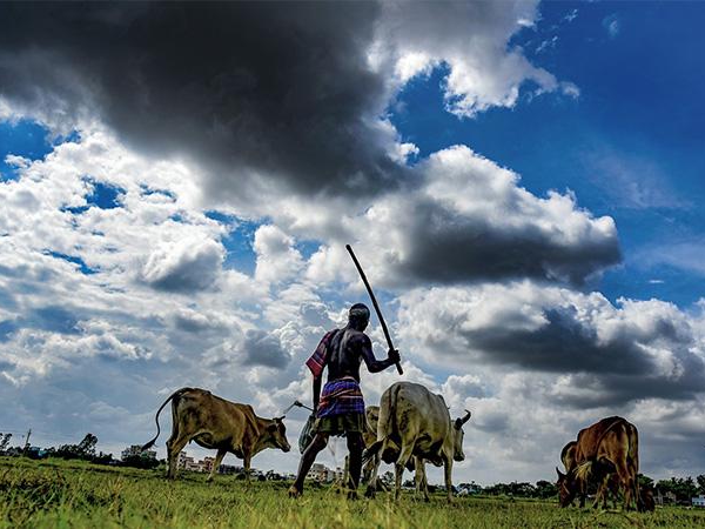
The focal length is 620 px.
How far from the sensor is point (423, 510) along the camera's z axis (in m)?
7.72

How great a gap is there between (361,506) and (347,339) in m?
2.70

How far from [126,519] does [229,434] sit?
15964 millimetres

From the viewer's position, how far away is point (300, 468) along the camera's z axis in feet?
29.2

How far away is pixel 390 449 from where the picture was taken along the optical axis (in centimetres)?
1729

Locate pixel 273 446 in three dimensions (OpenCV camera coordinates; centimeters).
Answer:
(-289, 669, 2299)

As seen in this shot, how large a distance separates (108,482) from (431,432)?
682 cm

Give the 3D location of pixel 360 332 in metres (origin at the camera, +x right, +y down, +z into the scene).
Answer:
(0.12, 1.03, 9.37)

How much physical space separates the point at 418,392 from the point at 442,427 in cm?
126

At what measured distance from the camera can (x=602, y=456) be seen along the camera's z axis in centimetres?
1567

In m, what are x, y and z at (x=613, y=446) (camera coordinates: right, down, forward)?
(6.55, 4.58, 15.34)

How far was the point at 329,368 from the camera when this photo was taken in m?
9.33

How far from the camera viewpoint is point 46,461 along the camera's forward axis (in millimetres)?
18617

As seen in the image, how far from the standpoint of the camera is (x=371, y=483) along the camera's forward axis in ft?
29.1

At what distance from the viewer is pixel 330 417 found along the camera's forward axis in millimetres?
8925

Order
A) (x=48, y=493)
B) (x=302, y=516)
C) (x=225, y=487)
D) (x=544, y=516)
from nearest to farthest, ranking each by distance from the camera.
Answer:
1. (x=302, y=516)
2. (x=48, y=493)
3. (x=544, y=516)
4. (x=225, y=487)

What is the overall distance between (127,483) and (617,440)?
11.6 m

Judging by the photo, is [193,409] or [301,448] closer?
[301,448]

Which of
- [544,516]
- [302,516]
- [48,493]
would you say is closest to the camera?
[302,516]

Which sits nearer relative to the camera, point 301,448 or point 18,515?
point 18,515

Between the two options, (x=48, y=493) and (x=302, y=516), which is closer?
(x=302, y=516)

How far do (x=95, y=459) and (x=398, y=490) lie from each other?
15422 mm

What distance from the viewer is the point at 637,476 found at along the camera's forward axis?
567 inches
